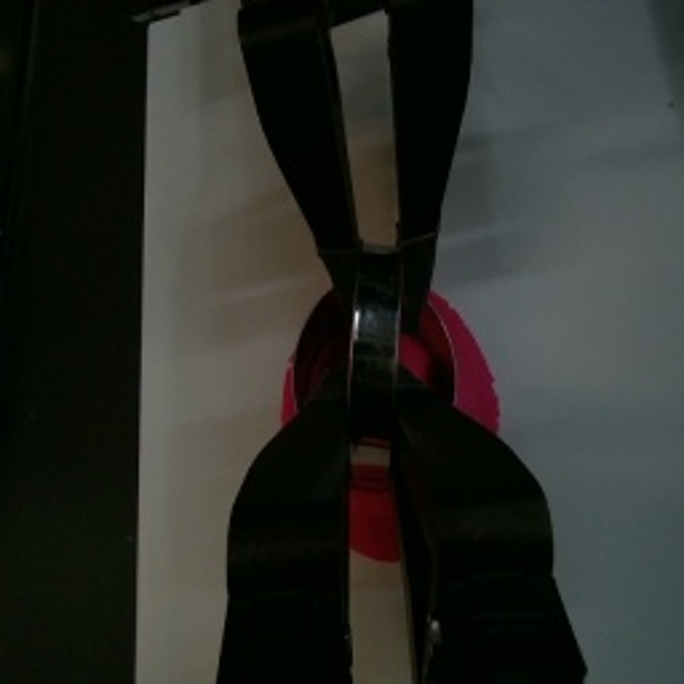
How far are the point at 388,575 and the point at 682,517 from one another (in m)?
0.105

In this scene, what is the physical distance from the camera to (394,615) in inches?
6.21

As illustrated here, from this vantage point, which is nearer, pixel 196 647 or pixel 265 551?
pixel 265 551

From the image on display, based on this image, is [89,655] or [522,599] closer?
[522,599]

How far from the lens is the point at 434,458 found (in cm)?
8.6

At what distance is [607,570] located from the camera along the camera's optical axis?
14.8 cm

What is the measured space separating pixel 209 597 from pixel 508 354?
0.142 m

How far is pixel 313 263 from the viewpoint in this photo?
181 mm

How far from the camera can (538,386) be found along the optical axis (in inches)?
6.29

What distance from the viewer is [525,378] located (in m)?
0.161

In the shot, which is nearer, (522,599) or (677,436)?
(522,599)

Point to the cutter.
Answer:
(372, 335)

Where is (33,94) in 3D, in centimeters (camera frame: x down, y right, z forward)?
(-9.7, -16.2, 21.7)

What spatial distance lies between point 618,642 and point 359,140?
174mm

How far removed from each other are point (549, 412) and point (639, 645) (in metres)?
0.065

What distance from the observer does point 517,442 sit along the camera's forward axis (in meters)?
0.158

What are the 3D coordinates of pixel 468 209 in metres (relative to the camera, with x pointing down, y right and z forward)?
(-0.041, 0.053, 0.172)

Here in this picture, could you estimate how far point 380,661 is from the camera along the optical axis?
0.156 meters
